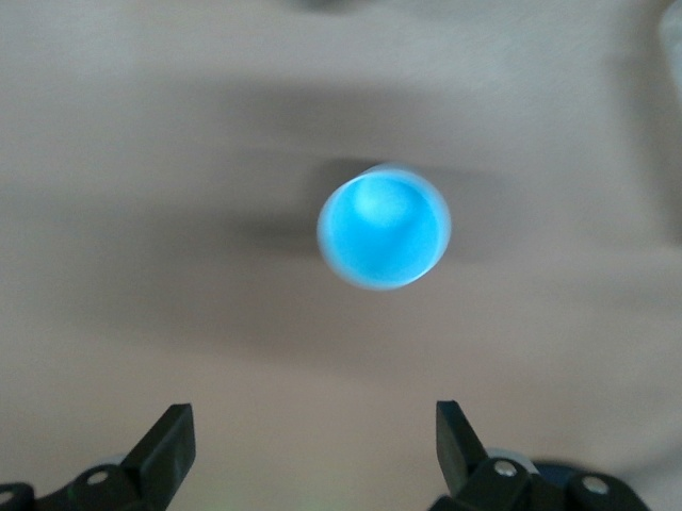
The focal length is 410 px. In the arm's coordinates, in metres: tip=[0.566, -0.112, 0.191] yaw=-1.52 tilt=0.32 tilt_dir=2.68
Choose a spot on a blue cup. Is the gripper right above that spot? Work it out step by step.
Blue cup: pixel (385, 223)
Where the gripper would land: (356, 269)
Gap right in the image: about 0.016 m
Gap up in the image: about 0.016 m
Image right, in the arm's axes = (cos(yaw), sin(yaw)) = (cos(-1.52), sin(-1.52)) = (0.051, -0.999)
Image up, in the arm's axes = (-sin(yaw), cos(yaw)) = (0.999, 0.051)
Move = gap right * image right + gap up * image up = 0.016 * (0.051, -0.999) + 0.016 * (0.999, 0.051) = (0.017, -0.015) m
New position = tip + move = (0.566, -0.112) + (0.017, -0.015) = (0.583, -0.127) m
Length of the move = sqrt(0.017^2 + (-0.015)^2) = 0.023 m
Lined up (within 0.02 m)? 0.023 >= 0.02, so no
